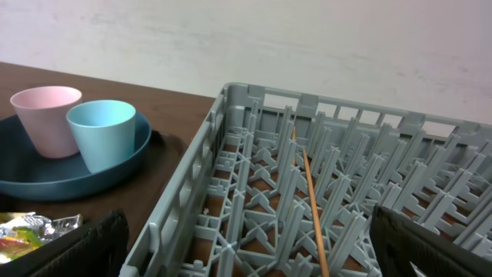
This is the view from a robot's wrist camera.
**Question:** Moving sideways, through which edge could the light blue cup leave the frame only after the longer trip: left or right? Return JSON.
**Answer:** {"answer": "right"}

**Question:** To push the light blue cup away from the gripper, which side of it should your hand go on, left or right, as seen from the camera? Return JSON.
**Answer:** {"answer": "right"}

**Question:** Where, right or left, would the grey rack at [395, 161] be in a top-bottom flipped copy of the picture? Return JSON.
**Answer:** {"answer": "right"}

